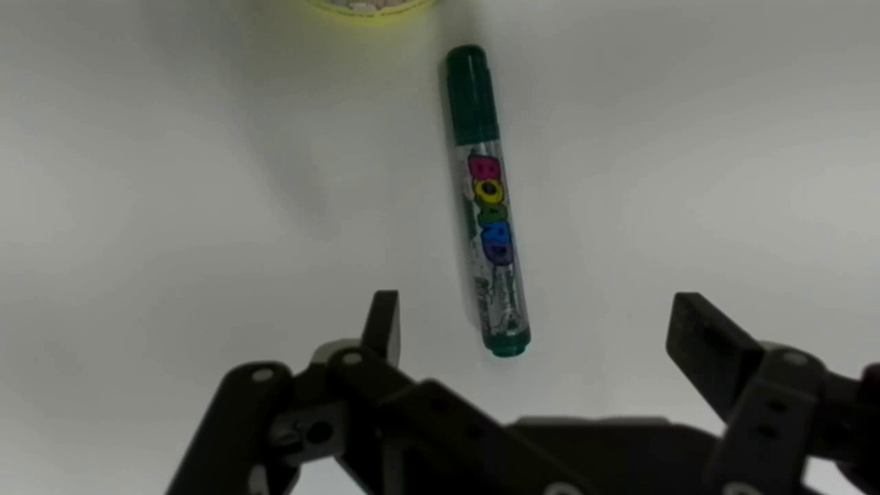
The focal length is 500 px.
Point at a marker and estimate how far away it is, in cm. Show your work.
Location: (505, 328)
Endpoints: (461, 46), (509, 356)
Apparent size = sqrt((509 - 461)**2 + (356 - 46)**2) = 314 px
Actual size ~ 11.9 cm
Depth = focal length * actual size / apparent size = 500 * 11.9 / 314 = 18.9 cm
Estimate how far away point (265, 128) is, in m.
0.189
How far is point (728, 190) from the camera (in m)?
0.209
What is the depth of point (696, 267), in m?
0.216
